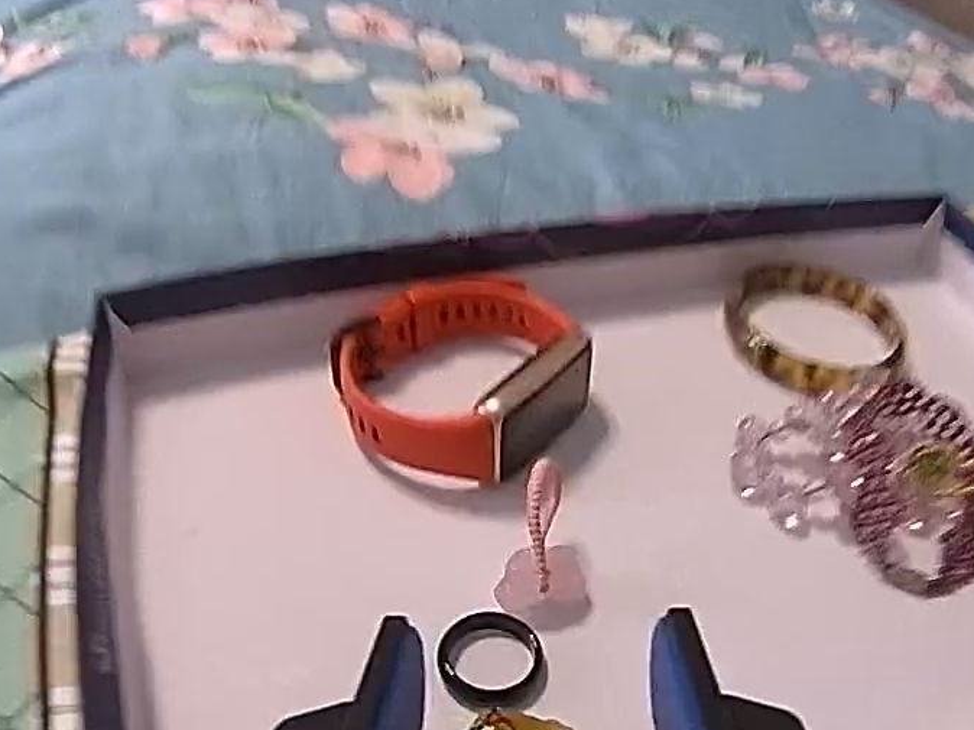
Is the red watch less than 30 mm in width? no
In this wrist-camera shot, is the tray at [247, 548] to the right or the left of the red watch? left
